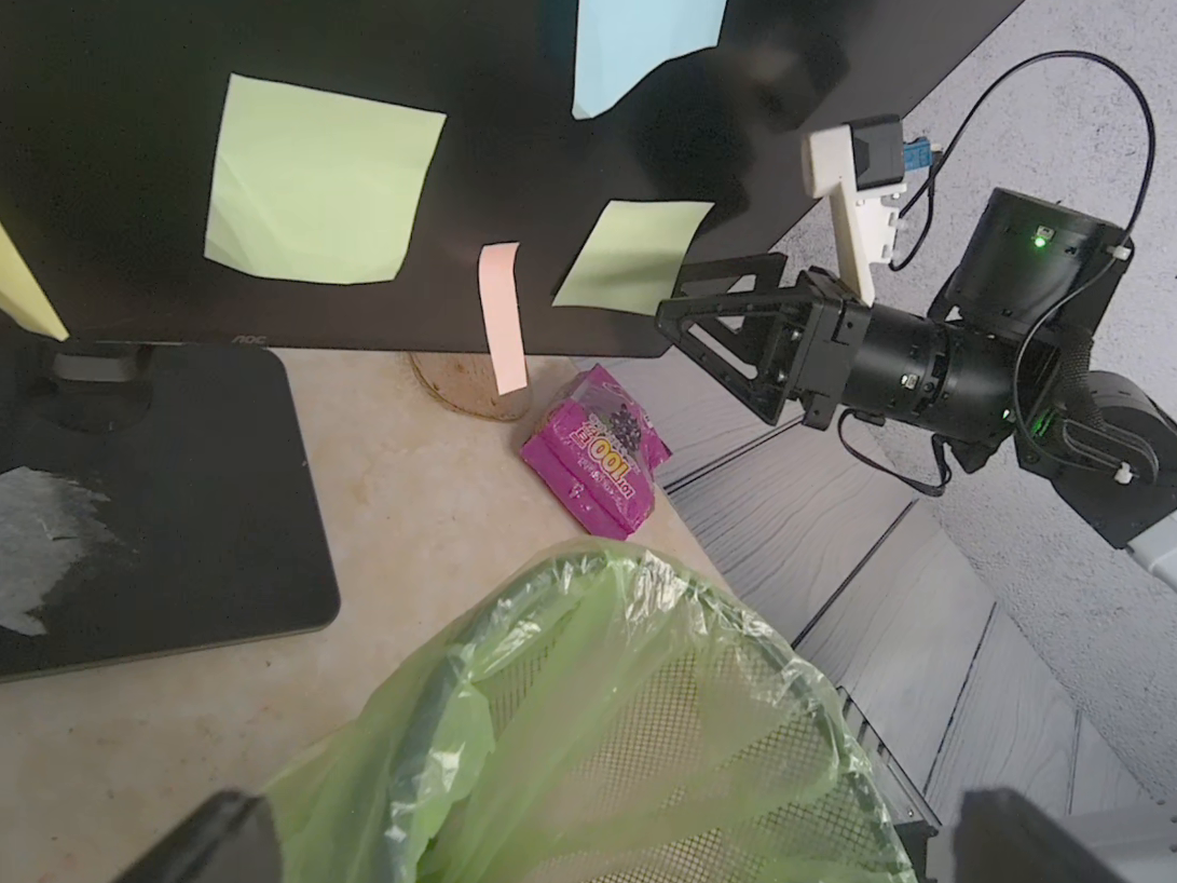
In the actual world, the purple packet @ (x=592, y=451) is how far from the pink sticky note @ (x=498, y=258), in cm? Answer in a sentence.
It's about 32.5 centimetres.
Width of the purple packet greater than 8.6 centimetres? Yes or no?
yes
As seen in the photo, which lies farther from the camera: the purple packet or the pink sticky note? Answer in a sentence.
The purple packet sits farther back.
